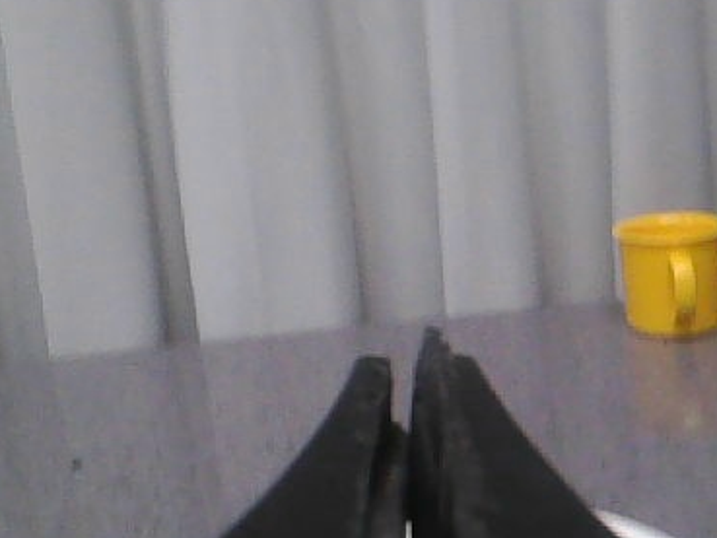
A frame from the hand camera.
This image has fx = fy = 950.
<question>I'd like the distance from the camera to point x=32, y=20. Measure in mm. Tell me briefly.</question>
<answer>708 mm.</answer>
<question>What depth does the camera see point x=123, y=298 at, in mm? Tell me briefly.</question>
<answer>762 mm or so.</answer>
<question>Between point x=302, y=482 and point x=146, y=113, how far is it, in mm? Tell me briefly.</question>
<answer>Best guess: 686 mm.</answer>
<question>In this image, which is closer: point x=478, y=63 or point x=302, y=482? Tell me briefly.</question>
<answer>Point x=302, y=482, by the look of it.</answer>
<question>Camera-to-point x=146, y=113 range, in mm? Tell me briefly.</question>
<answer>Looks like 743 mm.</answer>
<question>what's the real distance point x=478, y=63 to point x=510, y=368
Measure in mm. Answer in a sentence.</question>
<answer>The distance is about 233 mm.</answer>
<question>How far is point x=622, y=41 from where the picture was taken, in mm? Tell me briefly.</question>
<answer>Estimated at 693 mm.</answer>
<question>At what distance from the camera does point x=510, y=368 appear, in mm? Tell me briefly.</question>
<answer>Close to 624 mm.</answer>
